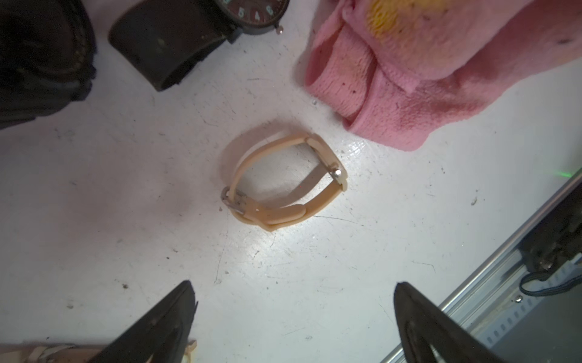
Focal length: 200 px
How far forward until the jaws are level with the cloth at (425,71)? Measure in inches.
2.1
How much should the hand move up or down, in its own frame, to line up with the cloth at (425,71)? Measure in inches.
3.4 up
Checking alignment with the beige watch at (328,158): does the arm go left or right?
right
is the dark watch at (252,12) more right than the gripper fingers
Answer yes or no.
No.
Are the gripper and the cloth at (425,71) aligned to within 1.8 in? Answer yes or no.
No.
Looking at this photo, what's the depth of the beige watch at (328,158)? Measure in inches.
4.1
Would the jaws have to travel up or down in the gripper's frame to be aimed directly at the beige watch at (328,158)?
up
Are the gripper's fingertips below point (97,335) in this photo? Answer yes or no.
No.
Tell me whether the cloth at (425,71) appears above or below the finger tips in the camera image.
Above.
